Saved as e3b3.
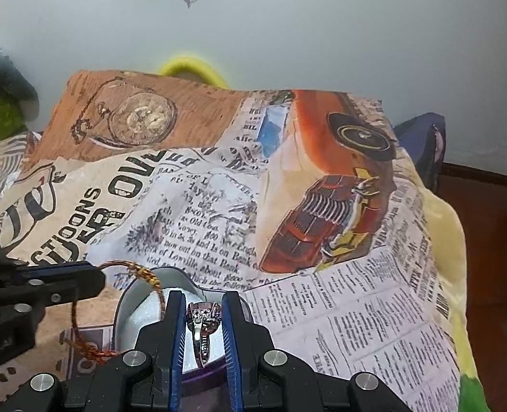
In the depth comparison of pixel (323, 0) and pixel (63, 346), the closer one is pixel (63, 346).
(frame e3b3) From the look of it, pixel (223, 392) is seventeen centimetres from the camera.
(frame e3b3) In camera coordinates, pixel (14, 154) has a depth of seventy-six centimetres.
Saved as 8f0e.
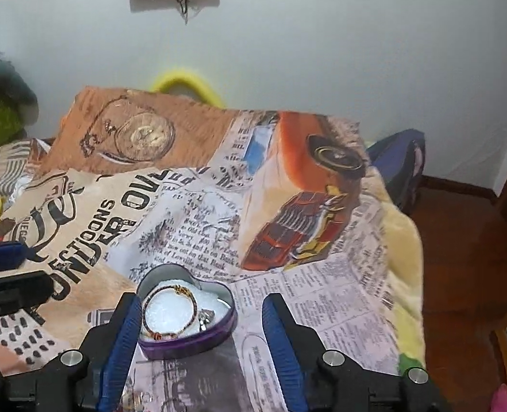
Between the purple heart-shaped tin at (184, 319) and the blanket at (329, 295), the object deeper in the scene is the blanket.
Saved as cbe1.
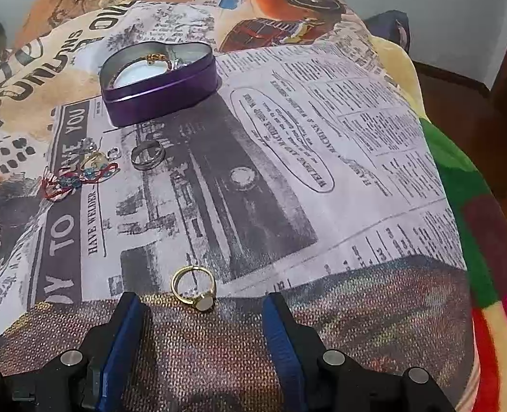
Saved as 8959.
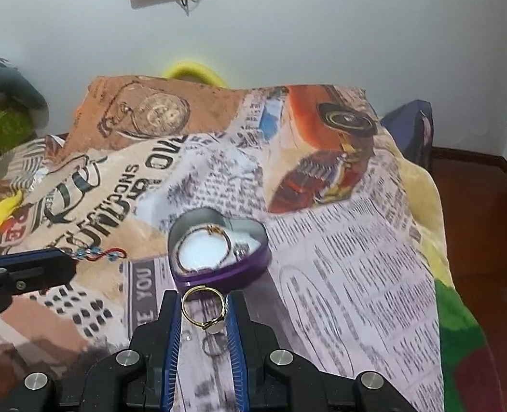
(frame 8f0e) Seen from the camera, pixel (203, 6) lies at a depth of one hundred nine centimetres.
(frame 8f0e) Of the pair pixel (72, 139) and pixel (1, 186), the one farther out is pixel (1, 186).
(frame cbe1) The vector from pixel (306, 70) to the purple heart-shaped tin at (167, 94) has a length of thirteen centimetres.
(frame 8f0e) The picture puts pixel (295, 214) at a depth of forty-two centimetres.
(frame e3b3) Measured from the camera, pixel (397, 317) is twenty-one centimetres away.
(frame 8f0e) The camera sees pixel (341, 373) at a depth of seven centimetres.
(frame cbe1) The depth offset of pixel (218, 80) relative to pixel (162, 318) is fourteen centimetres.
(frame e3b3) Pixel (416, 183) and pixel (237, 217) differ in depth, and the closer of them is pixel (237, 217).
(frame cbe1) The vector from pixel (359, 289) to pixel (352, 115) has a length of fourteen centimetres.
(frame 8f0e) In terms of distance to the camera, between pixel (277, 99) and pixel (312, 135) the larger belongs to pixel (277, 99).
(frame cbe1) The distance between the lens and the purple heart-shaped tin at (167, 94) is twenty centimetres.
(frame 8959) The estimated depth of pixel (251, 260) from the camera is twenty-six centimetres.
